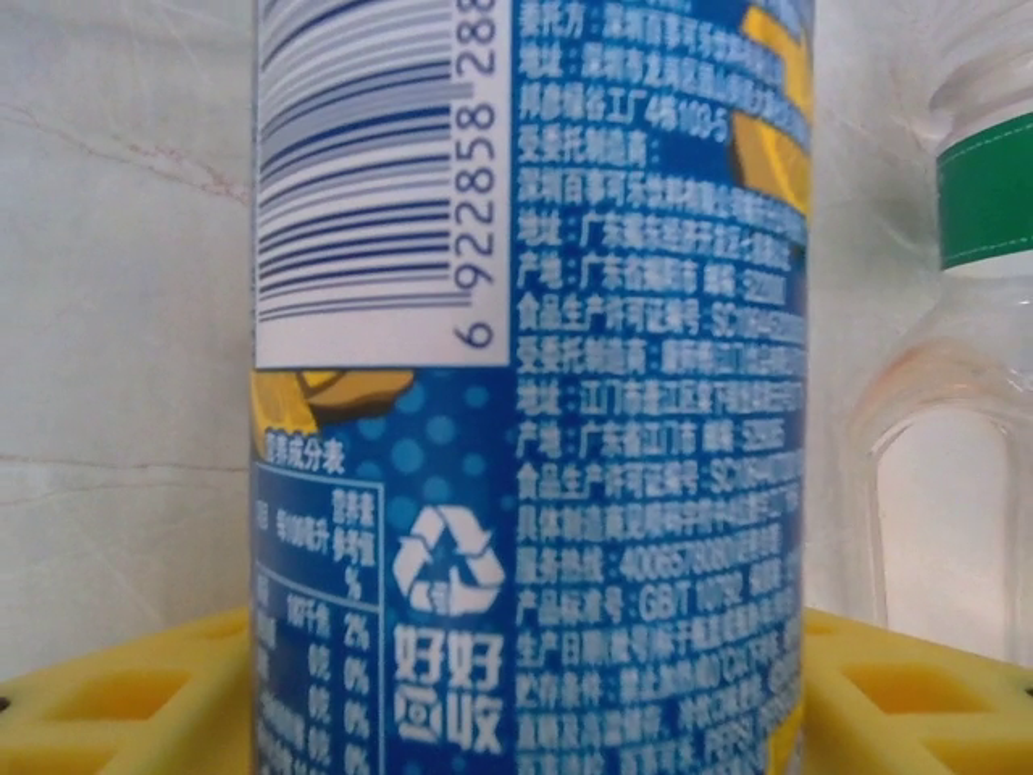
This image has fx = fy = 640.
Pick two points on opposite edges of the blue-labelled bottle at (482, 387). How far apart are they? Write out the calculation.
Physical size: about 5.5 cm
Endpoints: (252, 387), (804, 387)
Size in pixels = 804 - 252 = 552 px
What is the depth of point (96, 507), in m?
0.087
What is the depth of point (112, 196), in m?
0.087
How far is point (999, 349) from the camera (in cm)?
12.6
